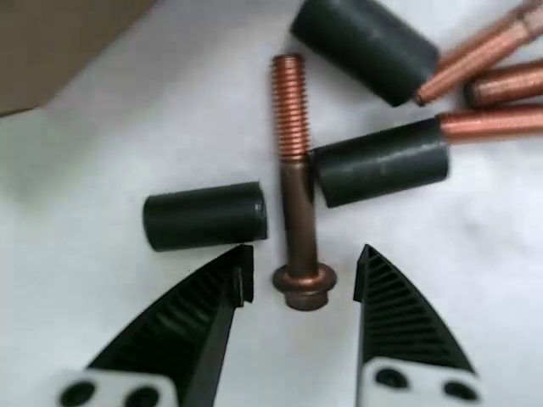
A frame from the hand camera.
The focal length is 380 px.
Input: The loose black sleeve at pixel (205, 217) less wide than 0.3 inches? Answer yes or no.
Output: no
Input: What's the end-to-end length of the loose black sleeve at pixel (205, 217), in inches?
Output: about 1.5 inches
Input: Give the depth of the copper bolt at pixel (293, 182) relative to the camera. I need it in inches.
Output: about 4.6 inches
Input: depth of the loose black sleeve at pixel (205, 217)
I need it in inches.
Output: about 4.5 inches
